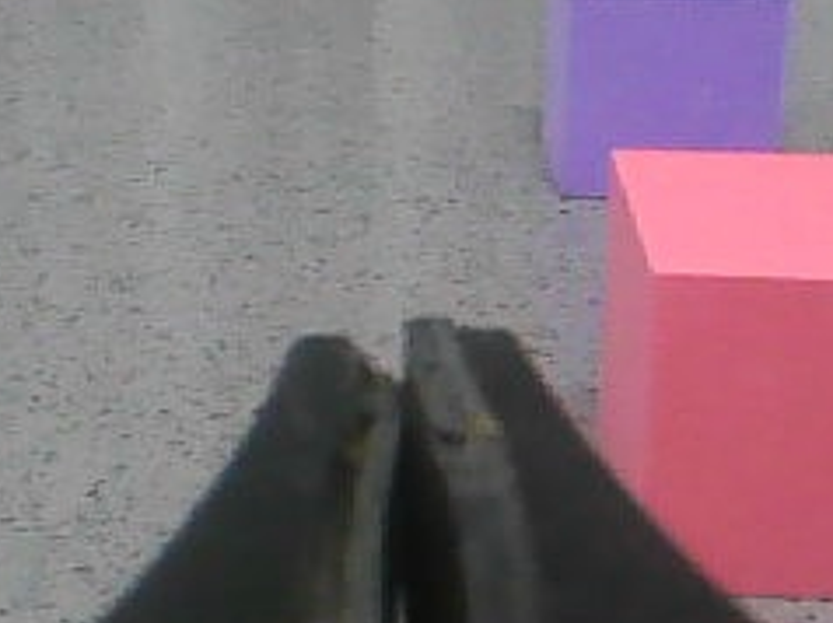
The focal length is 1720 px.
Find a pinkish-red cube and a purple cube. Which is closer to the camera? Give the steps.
Pinkish-red cube: at (806, 316), depth ≈ 28.9 cm
Purple cube: at (666, 36), depth ≈ 47.1 cm
Depths: 28.9 < 47.1
Closer to the camera: pinkish-red cube
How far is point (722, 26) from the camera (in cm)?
47.0
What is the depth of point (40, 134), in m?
0.526
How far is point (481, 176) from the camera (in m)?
0.500
